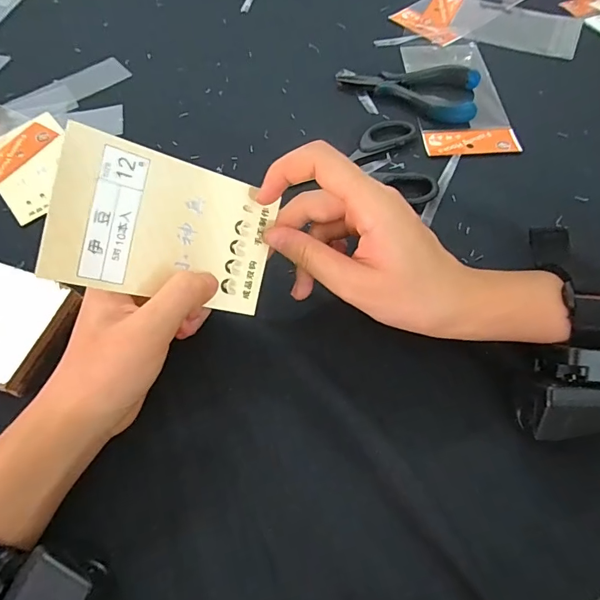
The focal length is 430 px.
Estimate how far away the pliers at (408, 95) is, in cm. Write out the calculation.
Edges: (337, 82), (479, 82)
Actual size parallel to the image plane ≈ 12.5 cm
Apparent size = 479 - 337 = 142 px
Distance from the camera = focal length × actual size / apparent size = 430 × 12.5 / 142 = 37.9 cm
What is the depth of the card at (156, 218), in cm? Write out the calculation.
Edges: (49, 201), (268, 247)
Actual size parallel to the image plane ≈ 11.2 cm
Apparent size = √((268 - 49)² + (247 - 201)²) = 224 px
Distance from the camera = focal length × actual size / apparent size = 430 × 11.2 / 224 = 21.5 cm
